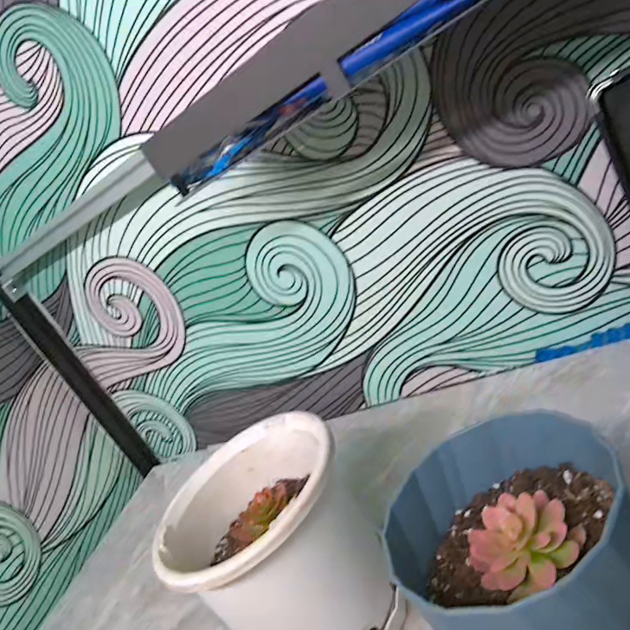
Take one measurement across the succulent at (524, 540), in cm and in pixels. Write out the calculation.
Real span ~ 5.8 cm
Opposite edges: (481, 577), (564, 508)
Span in pixels = sqrt((564 - 481)**2 + (577 - 508)**2) = 108 px
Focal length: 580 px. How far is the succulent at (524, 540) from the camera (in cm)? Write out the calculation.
Depth = focal length * real span / span in pixels = 580 * 5.8 / 108 = 31.1 cm
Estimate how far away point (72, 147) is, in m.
0.746
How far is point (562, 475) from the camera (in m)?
0.340
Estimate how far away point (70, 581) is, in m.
0.839
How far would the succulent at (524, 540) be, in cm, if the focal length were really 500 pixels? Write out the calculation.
Depth = focal length * real span / span in pixels = 500 * 5.8 / 108 = 26.9 cm
